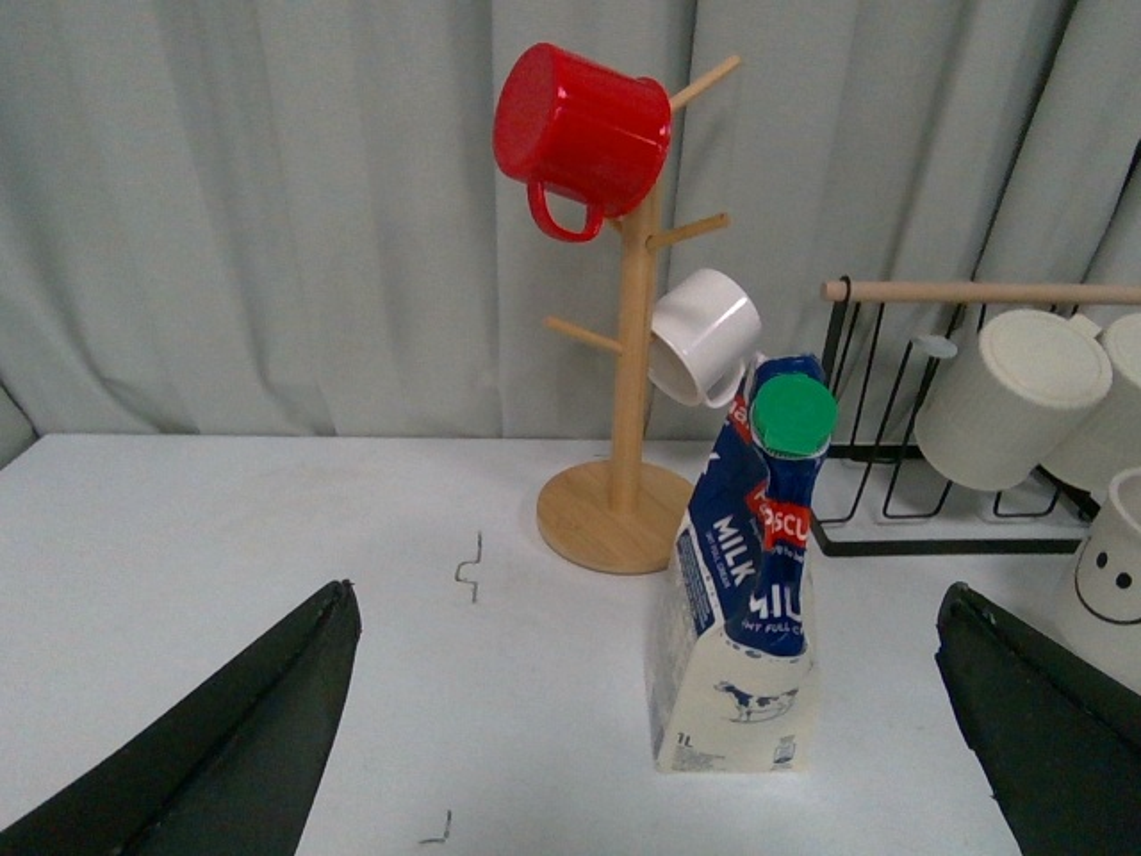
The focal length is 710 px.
<question>If this photo were flipped top to bottom, would the cup appear to the left or right of the round green screw cap at (x=794, y=405)?</question>
<answer>left</answer>
<question>If I stand where the camera is, which way do I move my hand to go from the cup to the round green screw cap at (x=794, y=405), left or right?</question>
<answer>right</answer>
<question>If claim one is that the round green screw cap at (x=794, y=405) is narrower than the cup and claim two is that the round green screw cap at (x=794, y=405) is wider than the cup, which is mistaken, claim one or claim two?</question>
<answer>claim two</answer>
<question>If someone wrote a plus sign in front of their answer for the length of the cup minus the length of the round green screw cap at (x=794, y=405), did they err?</question>
<answer>no</answer>
